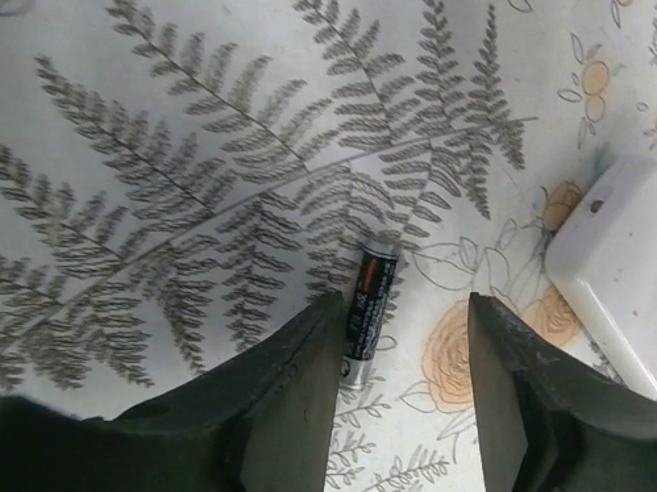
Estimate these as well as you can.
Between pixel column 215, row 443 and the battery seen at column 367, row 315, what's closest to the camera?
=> pixel column 215, row 443
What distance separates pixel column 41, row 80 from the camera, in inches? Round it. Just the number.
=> 5
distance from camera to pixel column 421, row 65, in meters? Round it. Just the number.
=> 0.15
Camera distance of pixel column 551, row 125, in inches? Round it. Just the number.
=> 7
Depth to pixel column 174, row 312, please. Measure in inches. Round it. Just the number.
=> 5
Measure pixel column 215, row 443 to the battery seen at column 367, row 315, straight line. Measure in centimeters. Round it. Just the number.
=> 10
